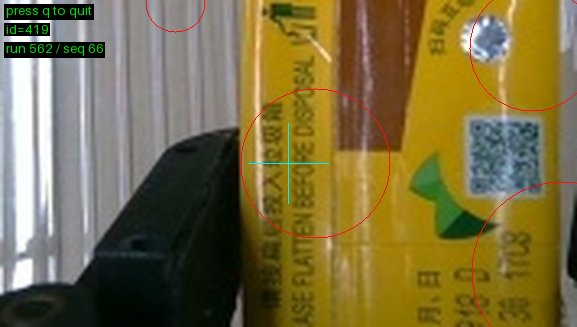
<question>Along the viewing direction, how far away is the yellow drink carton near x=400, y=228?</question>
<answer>8.3 centimeters.</answer>
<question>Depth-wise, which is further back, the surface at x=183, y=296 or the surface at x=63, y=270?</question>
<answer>The surface at x=63, y=270.</answer>
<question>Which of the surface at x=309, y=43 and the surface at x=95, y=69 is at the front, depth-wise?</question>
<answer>The surface at x=309, y=43.</answer>
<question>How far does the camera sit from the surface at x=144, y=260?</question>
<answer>6.7 centimeters.</answer>
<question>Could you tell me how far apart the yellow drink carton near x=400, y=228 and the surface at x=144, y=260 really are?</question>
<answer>3.1 centimeters.</answer>
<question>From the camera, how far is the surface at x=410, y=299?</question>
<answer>8.3 centimeters.</answer>
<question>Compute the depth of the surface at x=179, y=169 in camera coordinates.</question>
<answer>8.3 centimeters.</answer>
